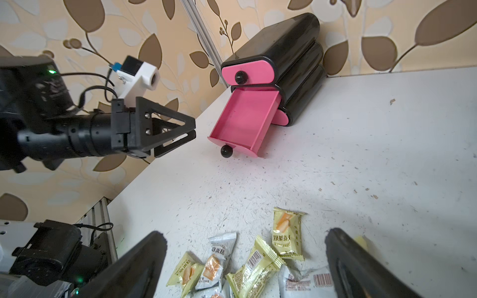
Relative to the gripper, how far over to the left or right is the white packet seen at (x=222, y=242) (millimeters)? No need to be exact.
left 37
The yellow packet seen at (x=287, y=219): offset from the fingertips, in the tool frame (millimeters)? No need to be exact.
right 72, down 130, forward 129
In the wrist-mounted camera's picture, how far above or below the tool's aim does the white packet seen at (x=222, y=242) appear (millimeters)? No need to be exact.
down 201
